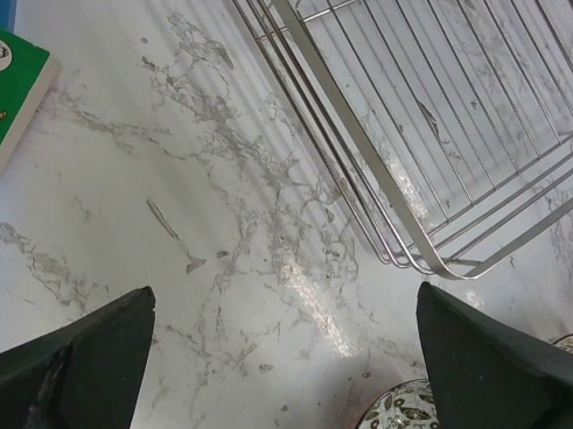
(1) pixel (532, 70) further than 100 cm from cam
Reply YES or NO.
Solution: NO
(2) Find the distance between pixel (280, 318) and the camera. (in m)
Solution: About 0.341 m
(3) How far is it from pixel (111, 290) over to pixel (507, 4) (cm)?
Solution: About 45.3 cm
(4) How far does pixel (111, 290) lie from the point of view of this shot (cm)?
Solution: About 30.9 cm
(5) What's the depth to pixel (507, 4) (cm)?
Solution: About 46.0 cm
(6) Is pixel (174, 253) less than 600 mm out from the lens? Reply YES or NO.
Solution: YES
